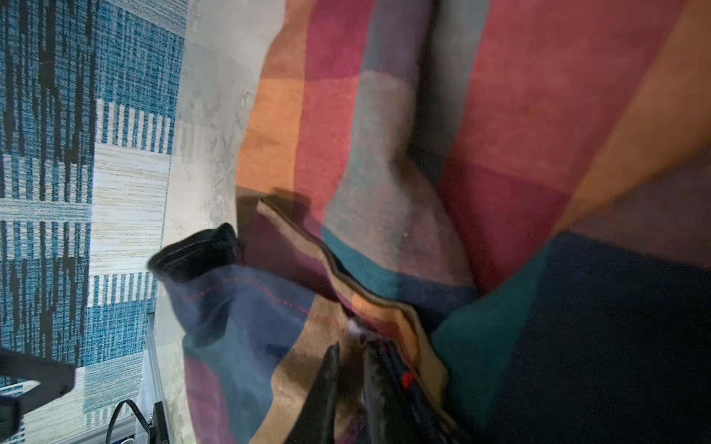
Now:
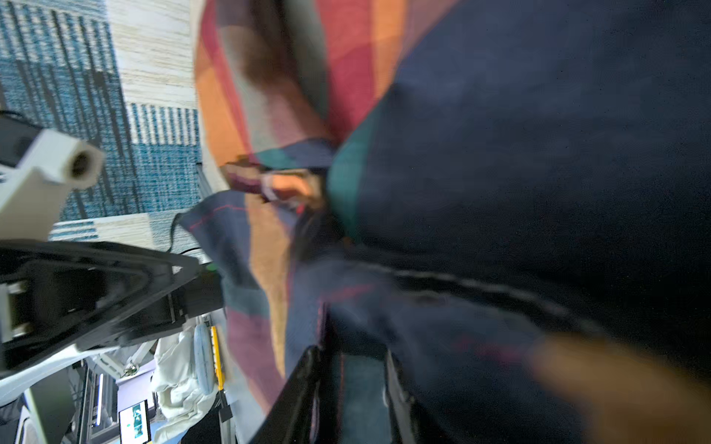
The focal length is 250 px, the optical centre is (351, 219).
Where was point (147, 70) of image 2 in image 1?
[117, 249]
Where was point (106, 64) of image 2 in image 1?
[79, 251]
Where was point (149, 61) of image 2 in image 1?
[120, 243]
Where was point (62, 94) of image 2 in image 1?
[29, 279]
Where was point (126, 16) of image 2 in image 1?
[107, 216]
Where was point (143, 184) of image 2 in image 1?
[88, 341]
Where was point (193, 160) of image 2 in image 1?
[145, 311]
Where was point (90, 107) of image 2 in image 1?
[52, 285]
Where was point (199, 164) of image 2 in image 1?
[150, 314]
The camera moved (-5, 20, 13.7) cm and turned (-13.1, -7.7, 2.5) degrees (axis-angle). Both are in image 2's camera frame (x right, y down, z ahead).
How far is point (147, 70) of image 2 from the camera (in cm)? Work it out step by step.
Same point in image 1: (117, 249)
Lens distortion: small, but non-square pixels can throw off triangulation
Depth ≈ 44.0 cm
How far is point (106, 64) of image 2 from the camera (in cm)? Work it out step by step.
Same point in image 1: (79, 251)
Lens distortion: small, but non-square pixels can throw off triangulation
Depth ≈ 41.0 cm
